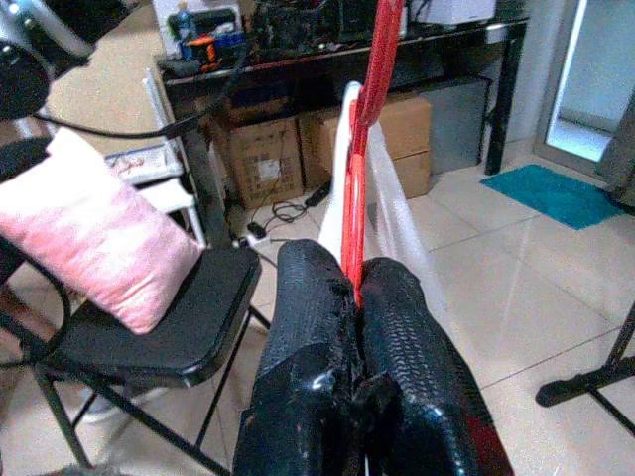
Q1. Give me the range from the camera to the pink cushion seen at (94, 244). Use inches. Just the number.
A1. 27.9

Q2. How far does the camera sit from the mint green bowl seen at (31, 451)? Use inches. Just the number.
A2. Mint green bowl not found.

